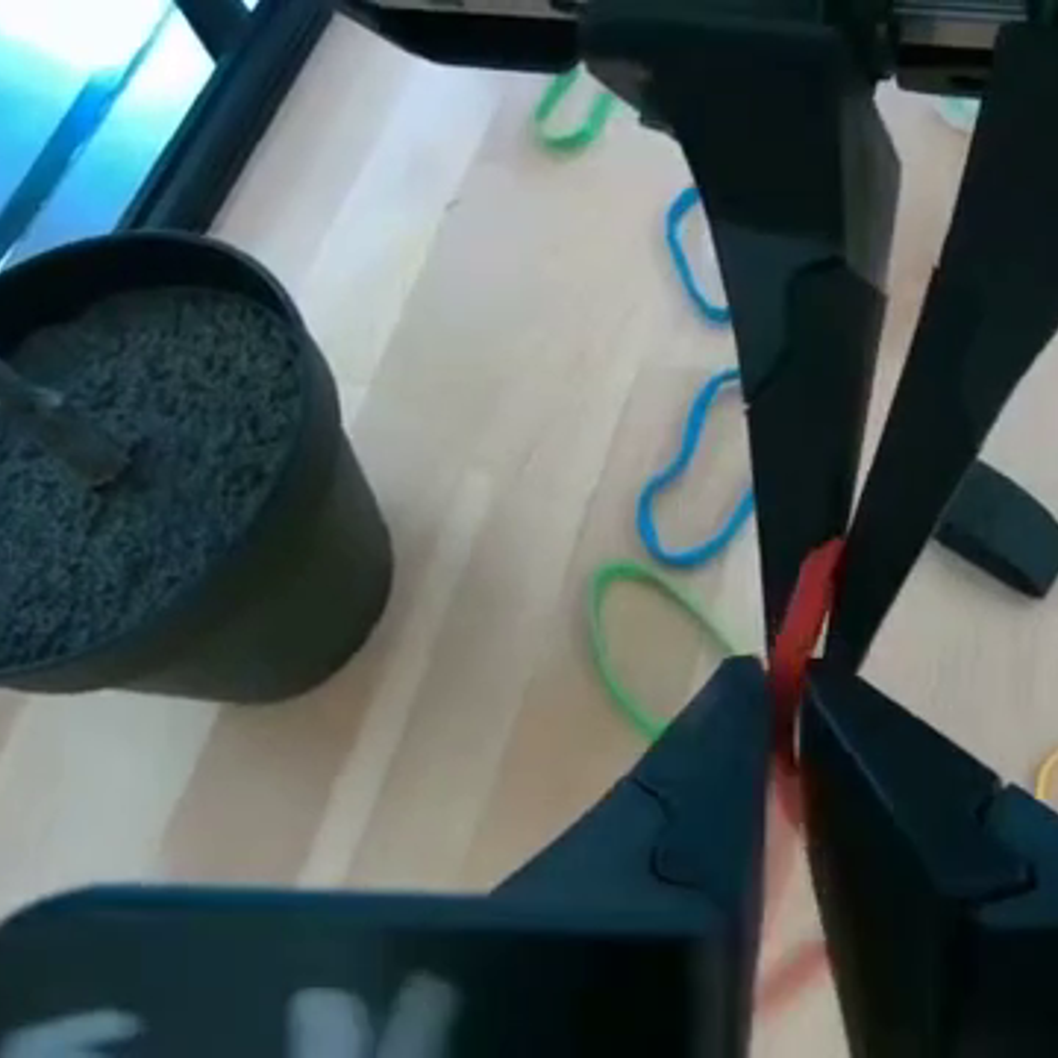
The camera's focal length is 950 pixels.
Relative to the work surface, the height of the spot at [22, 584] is 8.3 centimetres.
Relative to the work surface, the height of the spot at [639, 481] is 0.0 centimetres.
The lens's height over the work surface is 27.0 centimetres.
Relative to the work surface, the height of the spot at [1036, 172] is 19.3 centimetres.
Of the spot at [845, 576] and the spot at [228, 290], the spot at [228, 290] is lower.
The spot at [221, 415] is 8.2 centimetres above the work surface.
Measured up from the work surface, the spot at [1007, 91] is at 19.9 centimetres.
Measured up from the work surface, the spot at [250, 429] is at 8.3 centimetres.
